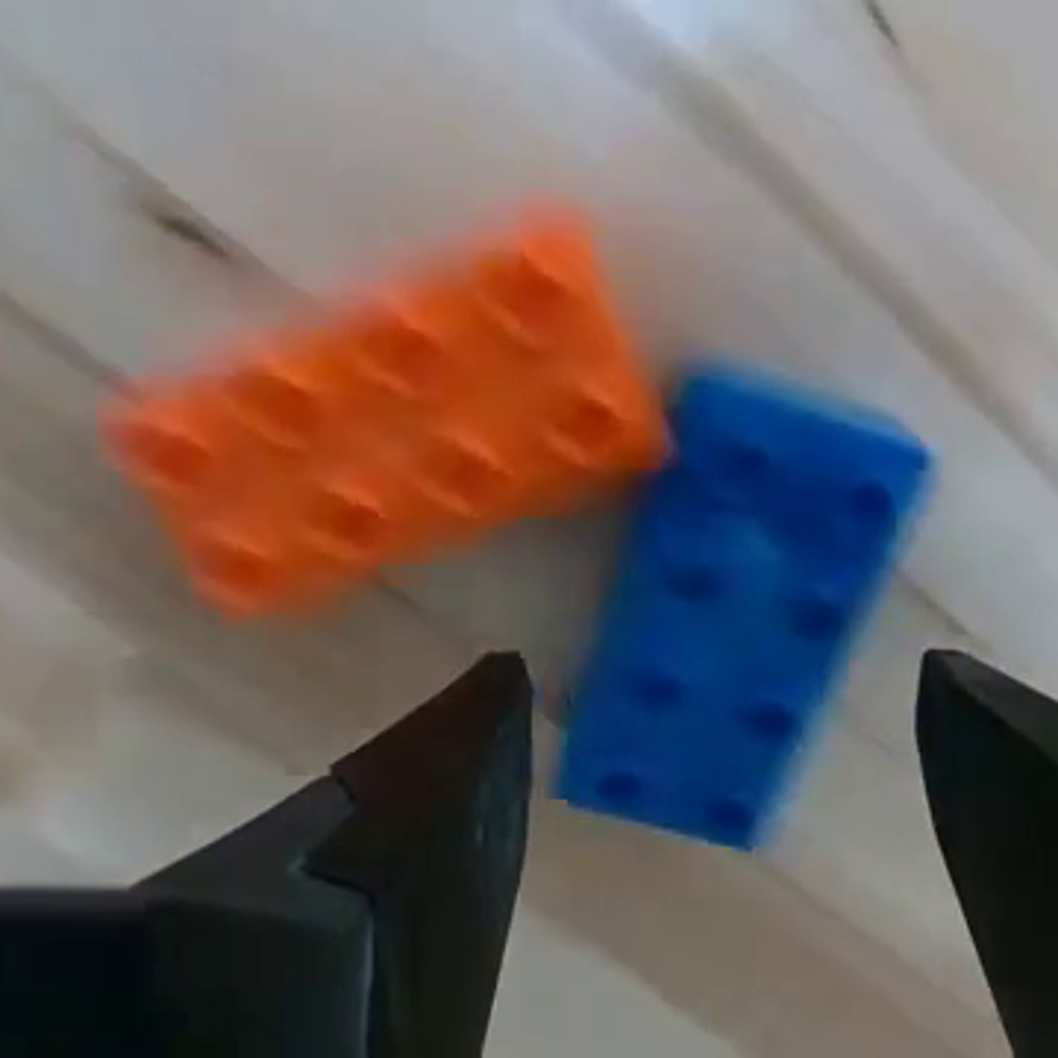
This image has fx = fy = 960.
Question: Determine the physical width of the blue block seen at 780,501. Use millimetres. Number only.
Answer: 32

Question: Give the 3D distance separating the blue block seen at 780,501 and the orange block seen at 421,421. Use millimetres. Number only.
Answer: 46

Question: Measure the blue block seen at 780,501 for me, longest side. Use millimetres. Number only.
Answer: 64

